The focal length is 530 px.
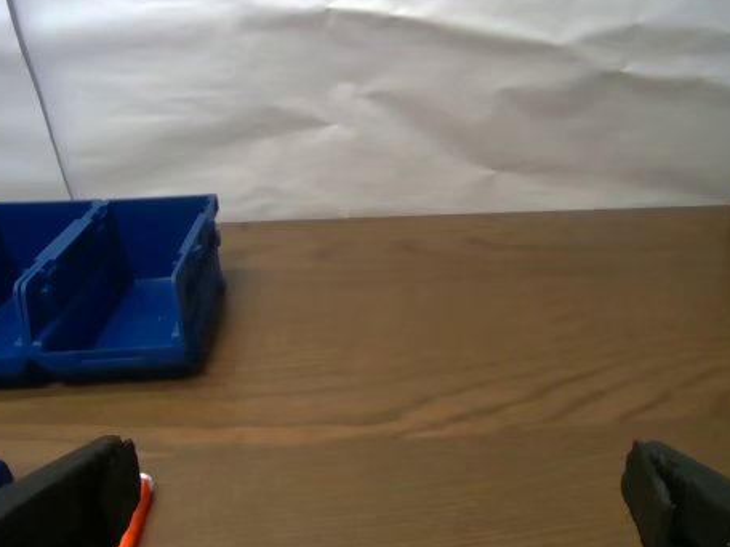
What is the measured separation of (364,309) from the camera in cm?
45.2

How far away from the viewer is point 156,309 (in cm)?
45.2

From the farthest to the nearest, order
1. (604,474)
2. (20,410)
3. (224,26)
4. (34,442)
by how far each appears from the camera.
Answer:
(224,26), (20,410), (34,442), (604,474)

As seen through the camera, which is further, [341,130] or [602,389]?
[341,130]

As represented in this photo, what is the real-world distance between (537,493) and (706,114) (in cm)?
51.2

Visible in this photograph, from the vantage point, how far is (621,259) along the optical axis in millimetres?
522

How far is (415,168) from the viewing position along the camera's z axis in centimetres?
58.0

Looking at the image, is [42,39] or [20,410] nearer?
[20,410]

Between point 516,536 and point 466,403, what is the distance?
0.098m

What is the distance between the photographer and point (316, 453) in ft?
1.023

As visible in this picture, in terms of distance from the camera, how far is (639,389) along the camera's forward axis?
35.5 cm

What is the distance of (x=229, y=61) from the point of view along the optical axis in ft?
1.683

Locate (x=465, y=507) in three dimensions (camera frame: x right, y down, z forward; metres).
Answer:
(0.054, 0.126, 0.277)

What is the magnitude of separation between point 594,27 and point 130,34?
1.484 feet

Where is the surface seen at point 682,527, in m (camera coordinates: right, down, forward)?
(0.050, 0.040, 0.079)

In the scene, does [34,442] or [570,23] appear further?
[570,23]

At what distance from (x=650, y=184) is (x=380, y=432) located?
19.36 inches

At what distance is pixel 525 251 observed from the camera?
54.3cm

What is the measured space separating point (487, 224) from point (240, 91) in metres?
0.301

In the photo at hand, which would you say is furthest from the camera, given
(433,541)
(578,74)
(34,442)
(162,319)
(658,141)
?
(658,141)

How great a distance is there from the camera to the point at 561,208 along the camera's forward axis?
24.66 inches

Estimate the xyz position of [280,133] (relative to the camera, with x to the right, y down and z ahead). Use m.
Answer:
(-0.087, -0.145, 0.551)

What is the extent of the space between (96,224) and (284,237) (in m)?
0.198
